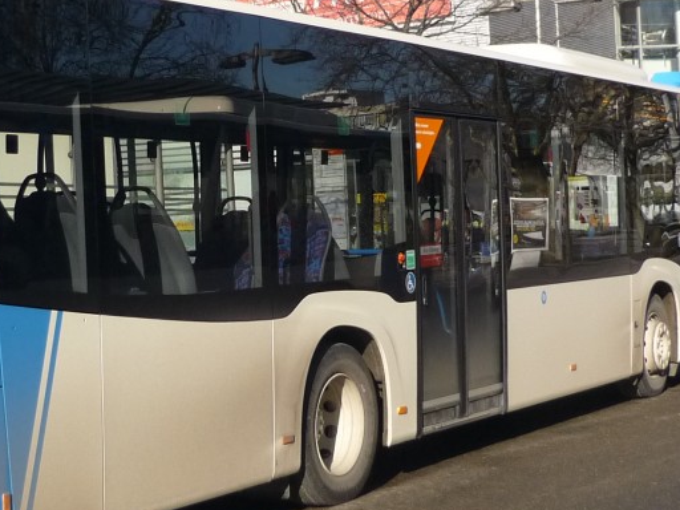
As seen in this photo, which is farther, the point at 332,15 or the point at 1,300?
the point at 332,15

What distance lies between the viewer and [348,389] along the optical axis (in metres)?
8.72

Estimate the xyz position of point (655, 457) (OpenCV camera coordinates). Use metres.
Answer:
(2.14, 1.38, 10.18)

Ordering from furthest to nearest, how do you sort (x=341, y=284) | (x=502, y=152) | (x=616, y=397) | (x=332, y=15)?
1. (x=332, y=15)
2. (x=616, y=397)
3. (x=502, y=152)
4. (x=341, y=284)

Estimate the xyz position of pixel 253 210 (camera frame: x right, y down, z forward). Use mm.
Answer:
(-466, -238, 7783)

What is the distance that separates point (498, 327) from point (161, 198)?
4096 millimetres

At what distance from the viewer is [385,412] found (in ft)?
29.8

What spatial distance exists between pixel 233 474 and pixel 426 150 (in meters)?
3.10

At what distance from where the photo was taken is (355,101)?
29.2 feet

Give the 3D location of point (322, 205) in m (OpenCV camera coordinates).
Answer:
(-0.11, -0.29, 8.46)

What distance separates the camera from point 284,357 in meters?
7.92

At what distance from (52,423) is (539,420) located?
282 inches

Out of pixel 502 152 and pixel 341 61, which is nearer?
pixel 341 61

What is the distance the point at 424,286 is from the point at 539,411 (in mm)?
4257

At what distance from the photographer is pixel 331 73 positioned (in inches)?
342

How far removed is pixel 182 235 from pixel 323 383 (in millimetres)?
1612

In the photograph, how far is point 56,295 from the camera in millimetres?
6264

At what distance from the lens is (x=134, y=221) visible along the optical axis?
22.3 feet

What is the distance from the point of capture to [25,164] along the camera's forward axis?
6167mm

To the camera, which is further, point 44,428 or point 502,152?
point 502,152

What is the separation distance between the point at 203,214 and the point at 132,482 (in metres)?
1.45

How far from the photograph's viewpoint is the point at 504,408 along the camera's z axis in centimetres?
1060

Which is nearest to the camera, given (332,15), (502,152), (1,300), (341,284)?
(1,300)
